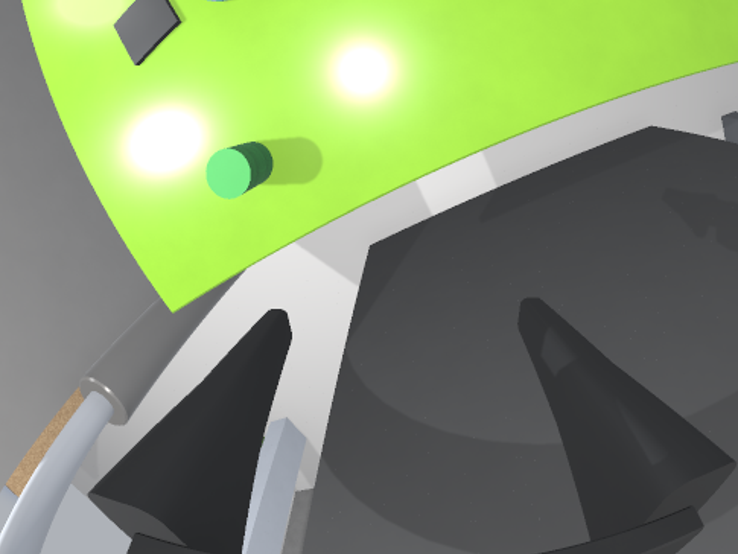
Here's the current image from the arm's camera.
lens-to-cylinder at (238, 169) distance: 22 cm
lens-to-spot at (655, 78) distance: 20 cm
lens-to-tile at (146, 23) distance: 21 cm
